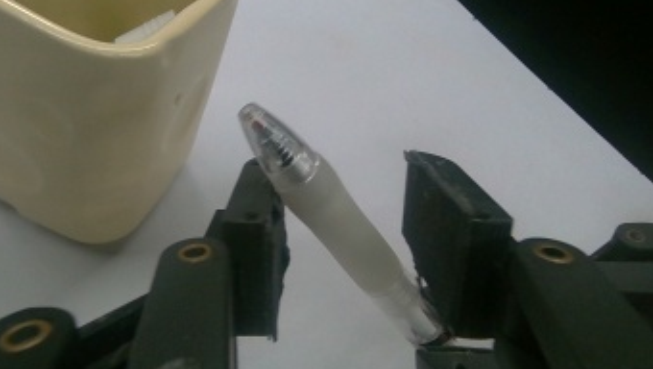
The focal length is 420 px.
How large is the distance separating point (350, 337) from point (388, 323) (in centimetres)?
2.5

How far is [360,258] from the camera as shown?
90mm

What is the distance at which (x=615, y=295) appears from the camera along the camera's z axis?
6.5 centimetres

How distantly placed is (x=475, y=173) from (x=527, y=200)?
0.05 meters

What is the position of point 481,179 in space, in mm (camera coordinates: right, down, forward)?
(119, -4, 329)

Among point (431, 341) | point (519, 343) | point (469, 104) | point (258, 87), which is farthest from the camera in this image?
point (469, 104)

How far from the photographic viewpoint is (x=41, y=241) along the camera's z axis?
16.8 centimetres

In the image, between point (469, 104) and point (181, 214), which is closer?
point (181, 214)

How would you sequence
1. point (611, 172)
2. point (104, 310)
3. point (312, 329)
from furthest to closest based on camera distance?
point (611, 172)
point (312, 329)
point (104, 310)

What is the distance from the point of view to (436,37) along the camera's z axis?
17.47 inches

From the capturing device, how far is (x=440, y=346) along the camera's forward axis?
122mm

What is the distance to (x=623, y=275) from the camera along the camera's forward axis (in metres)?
0.09

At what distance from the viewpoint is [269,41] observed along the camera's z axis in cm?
31.8

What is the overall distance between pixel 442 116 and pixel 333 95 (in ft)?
0.35

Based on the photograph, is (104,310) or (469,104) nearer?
(104,310)

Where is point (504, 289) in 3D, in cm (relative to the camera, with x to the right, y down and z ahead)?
(3.3, 2.0, 8.0)

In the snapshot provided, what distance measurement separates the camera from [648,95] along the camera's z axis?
872 mm

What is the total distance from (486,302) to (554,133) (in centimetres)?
40.6

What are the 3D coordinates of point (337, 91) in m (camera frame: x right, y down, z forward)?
(0.007, -0.071, 0.317)

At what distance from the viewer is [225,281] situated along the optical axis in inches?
2.58

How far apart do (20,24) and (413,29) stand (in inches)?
15.48

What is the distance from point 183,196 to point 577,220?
31.6 cm

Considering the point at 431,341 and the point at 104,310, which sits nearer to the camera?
the point at 431,341
